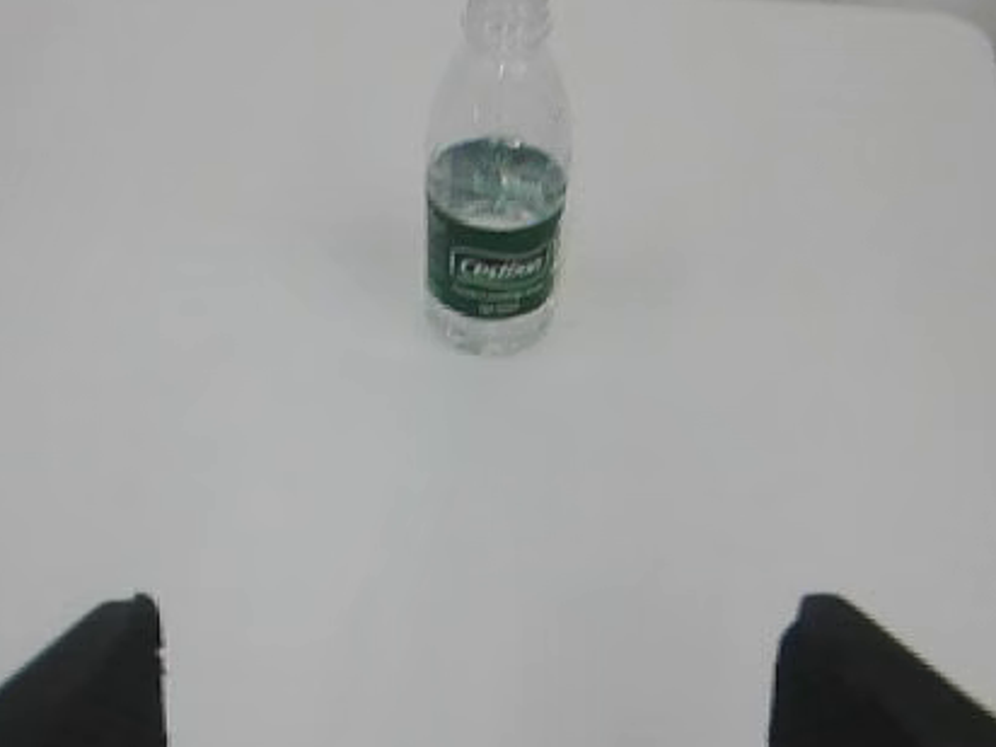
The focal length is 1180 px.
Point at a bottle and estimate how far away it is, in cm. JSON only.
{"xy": [499, 136], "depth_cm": 45.8}
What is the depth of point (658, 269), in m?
0.582
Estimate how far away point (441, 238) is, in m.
0.493
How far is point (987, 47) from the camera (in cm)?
71.5
